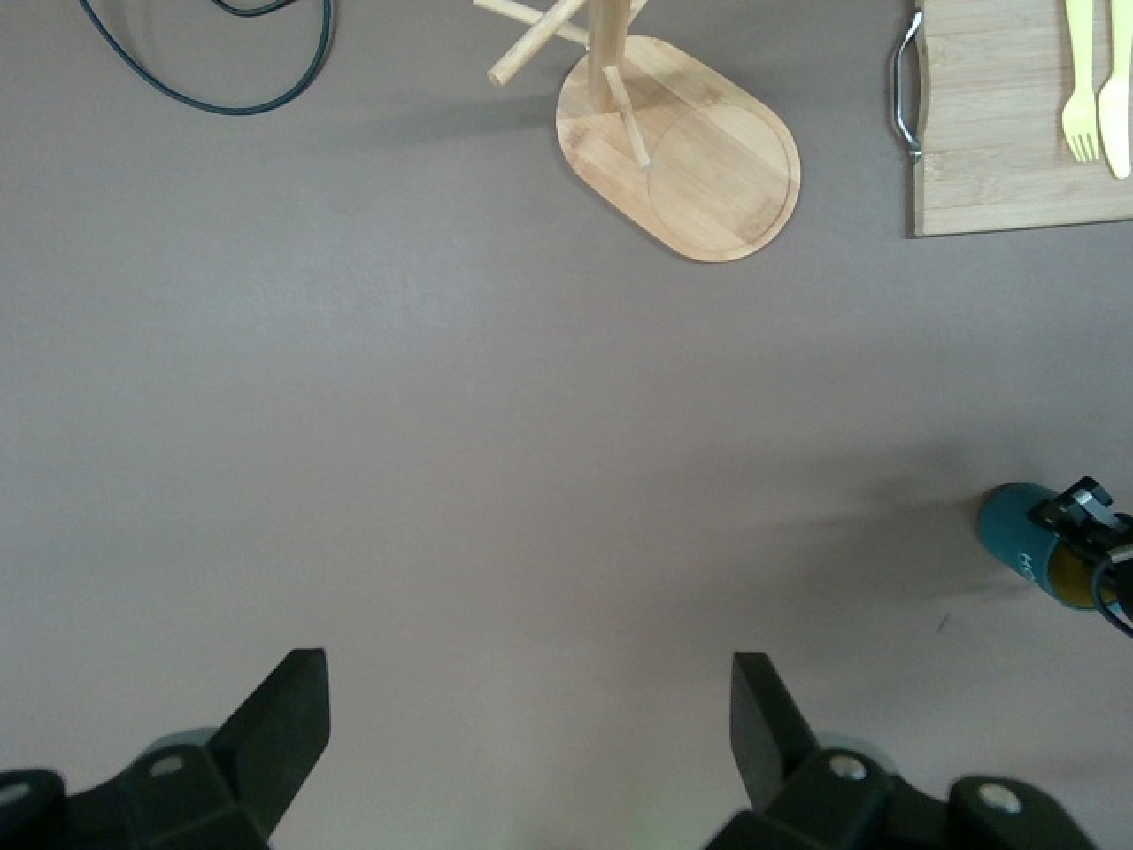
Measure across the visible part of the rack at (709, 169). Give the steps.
Actual span ≈ 13.1 cm
Edge pixels: (576, 175), (683, 52)
Apparent span = √((683 - 576)² + (175 - 52)²) = 163 px
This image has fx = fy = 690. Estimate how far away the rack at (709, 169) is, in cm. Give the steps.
Distance = focal length × actual span / apparent span = 690 × 13.1 / 163 = 55.5 cm
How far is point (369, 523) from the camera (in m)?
0.65
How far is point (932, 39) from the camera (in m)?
0.55
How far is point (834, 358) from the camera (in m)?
0.61
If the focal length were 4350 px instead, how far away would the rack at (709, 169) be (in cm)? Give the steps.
Distance = focal length × actual span / apparent span = 4350 × 13.1 / 163 = 349.6 cm
